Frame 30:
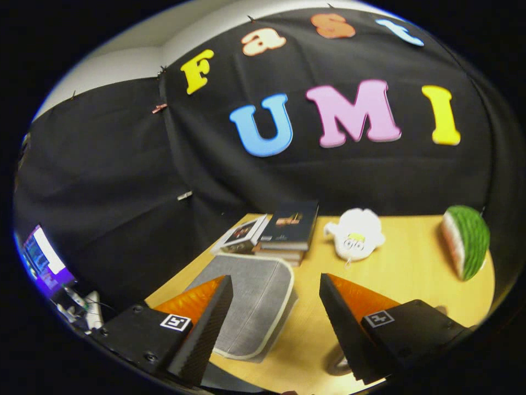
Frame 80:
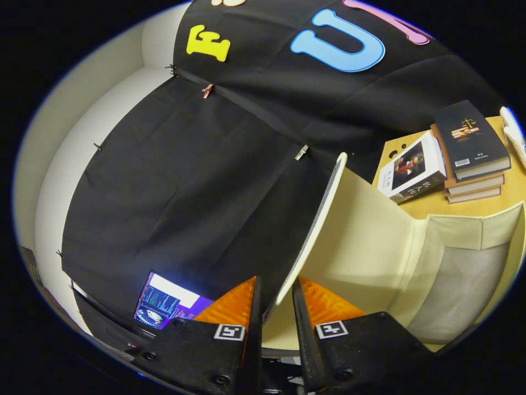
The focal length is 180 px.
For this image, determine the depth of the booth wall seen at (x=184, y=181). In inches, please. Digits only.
33.4
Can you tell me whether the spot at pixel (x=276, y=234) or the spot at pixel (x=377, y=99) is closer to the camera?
spot at pixel (x=377, y=99)
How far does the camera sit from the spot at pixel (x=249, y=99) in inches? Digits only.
35.7
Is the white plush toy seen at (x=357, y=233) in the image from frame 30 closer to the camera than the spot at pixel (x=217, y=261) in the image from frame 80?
yep
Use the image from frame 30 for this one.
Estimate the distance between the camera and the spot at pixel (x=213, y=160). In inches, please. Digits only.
40.3
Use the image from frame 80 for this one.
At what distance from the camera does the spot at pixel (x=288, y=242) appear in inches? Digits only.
35.8
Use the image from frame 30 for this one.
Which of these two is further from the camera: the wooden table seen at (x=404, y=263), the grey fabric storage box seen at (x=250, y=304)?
wooden table
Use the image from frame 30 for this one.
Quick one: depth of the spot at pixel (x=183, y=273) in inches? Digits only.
26.3
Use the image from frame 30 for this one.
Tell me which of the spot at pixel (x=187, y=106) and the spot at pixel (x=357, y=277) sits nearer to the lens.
spot at pixel (x=357, y=277)
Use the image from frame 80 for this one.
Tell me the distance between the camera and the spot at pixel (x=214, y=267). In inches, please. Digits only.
32.3
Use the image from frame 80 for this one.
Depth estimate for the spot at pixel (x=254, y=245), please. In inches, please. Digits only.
34.4
